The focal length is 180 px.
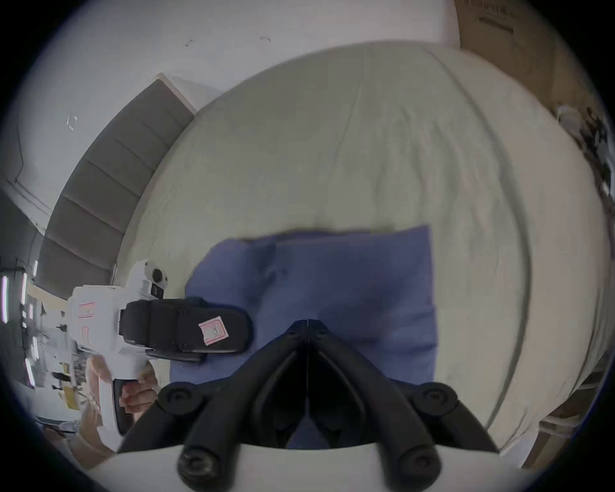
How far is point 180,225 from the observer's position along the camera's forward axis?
10.96 inches

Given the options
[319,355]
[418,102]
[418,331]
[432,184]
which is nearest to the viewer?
[319,355]

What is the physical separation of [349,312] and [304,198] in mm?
125

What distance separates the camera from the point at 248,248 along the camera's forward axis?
0.601 feet

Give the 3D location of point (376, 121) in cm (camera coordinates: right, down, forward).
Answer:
(9.5, -17.0, 20.4)

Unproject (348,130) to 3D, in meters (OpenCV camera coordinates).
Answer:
(0.055, -0.156, 0.215)

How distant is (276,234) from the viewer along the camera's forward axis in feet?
0.62

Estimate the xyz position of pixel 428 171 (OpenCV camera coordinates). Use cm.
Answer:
(12.5, -7.8, 15.5)

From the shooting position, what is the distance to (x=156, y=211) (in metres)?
0.37

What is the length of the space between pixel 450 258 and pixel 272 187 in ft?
0.68

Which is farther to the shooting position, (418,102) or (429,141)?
(418,102)

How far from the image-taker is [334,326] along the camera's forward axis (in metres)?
0.14

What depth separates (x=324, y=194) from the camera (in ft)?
0.62

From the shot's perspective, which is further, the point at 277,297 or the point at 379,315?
the point at 277,297

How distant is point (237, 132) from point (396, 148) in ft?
1.09

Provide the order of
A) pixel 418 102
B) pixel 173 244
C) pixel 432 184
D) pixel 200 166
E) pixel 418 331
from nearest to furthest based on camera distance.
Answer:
pixel 418 331 < pixel 432 184 < pixel 418 102 < pixel 173 244 < pixel 200 166

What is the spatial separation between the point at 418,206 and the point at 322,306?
0.407ft

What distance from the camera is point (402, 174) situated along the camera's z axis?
16.4 cm

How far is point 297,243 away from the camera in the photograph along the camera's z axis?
6.70 inches

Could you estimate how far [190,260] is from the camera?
0.758ft

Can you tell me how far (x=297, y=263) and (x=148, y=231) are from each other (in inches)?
16.87

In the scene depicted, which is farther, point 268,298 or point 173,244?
point 173,244

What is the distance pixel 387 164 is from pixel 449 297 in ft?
0.47
